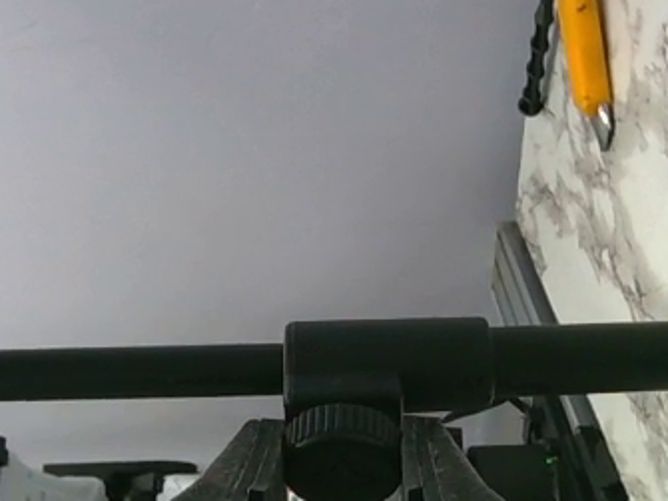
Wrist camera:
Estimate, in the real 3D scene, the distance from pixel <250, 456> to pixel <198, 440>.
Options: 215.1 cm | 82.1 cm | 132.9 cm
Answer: 82.1 cm
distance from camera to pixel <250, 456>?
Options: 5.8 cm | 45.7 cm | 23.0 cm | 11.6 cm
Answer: 11.6 cm
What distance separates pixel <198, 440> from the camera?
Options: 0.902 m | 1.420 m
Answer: 0.902 m
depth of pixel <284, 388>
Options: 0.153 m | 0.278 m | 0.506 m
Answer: 0.153 m
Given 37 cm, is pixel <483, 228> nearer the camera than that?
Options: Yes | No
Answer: No
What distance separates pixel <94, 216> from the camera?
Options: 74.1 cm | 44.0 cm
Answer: 74.1 cm
